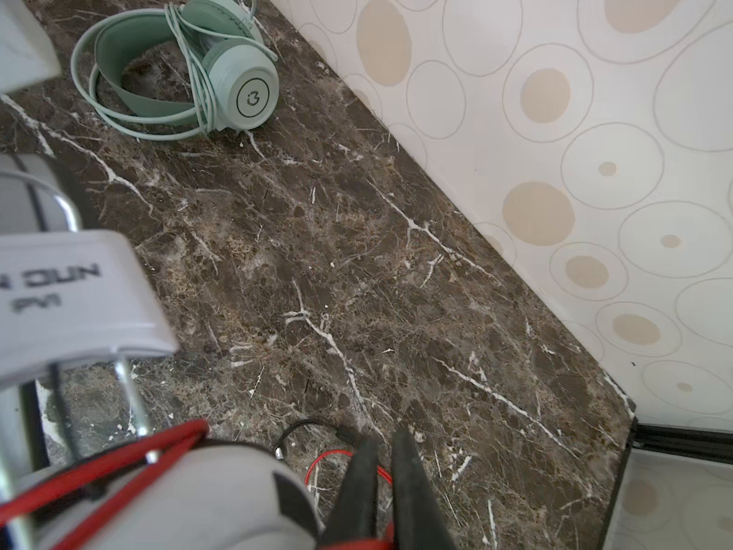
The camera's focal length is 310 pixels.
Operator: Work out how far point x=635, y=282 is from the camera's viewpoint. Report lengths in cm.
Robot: 41
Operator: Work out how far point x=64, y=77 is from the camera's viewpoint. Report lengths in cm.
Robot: 41
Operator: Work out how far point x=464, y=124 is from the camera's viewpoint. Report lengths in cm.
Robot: 45
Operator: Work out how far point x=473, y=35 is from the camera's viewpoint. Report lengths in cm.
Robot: 37
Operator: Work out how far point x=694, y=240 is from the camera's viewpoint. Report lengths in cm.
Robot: 33
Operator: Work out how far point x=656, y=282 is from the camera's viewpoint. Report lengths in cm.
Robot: 39
